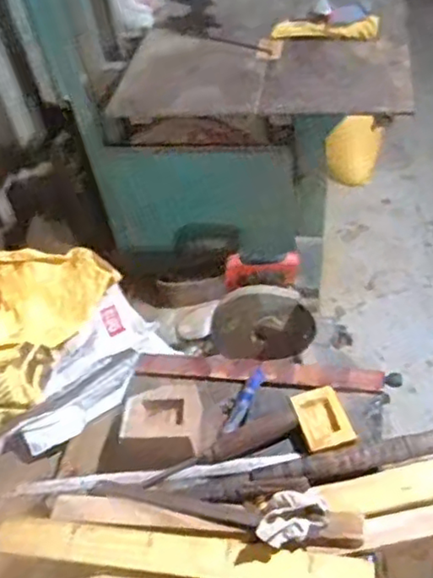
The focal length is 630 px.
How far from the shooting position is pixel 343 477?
2.668ft

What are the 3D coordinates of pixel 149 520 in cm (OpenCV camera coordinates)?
(-8.4, 29.4, 80.3)

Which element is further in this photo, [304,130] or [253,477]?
[304,130]

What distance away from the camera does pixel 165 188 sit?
189.4 centimetres

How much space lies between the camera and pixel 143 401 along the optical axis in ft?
2.945

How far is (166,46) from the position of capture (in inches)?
64.37

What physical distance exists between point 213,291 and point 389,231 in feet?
2.472

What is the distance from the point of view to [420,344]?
1.930 m

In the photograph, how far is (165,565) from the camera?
0.764 meters

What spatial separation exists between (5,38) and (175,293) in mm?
1160

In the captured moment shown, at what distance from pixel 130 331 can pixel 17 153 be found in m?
1.057

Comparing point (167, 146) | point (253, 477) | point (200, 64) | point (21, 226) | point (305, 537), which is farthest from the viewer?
point (21, 226)

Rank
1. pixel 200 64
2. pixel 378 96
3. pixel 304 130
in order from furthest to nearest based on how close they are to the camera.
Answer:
1. pixel 304 130
2. pixel 200 64
3. pixel 378 96

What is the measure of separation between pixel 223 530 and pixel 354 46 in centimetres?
131.8

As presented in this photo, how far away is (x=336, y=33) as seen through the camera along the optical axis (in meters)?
1.667

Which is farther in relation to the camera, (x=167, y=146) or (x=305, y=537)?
(x=167, y=146)

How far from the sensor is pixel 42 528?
0.809 metres

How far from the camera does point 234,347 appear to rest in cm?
151.3

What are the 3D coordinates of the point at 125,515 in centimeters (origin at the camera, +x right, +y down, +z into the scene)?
(-11.5, 29.0, 81.1)

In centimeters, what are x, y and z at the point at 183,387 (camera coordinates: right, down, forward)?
(-4.7, 14.4, 92.1)

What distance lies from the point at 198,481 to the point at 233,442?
0.234 feet

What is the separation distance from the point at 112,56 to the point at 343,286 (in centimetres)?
105.2

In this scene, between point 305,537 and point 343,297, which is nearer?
point 305,537
